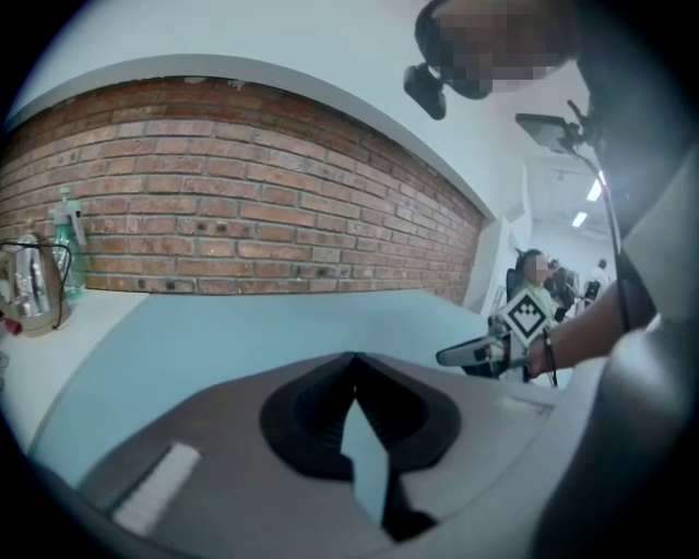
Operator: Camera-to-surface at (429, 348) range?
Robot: From where the picture was taken, the surface at (429, 348) is about 414 mm away.
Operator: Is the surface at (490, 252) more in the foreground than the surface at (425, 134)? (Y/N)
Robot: N
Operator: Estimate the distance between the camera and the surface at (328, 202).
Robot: The z-distance from the camera to the surface at (328, 202) is 544 mm.
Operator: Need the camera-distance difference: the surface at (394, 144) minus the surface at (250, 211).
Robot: The extra depth of the surface at (394, 144) over the surface at (250, 211) is 183 mm.
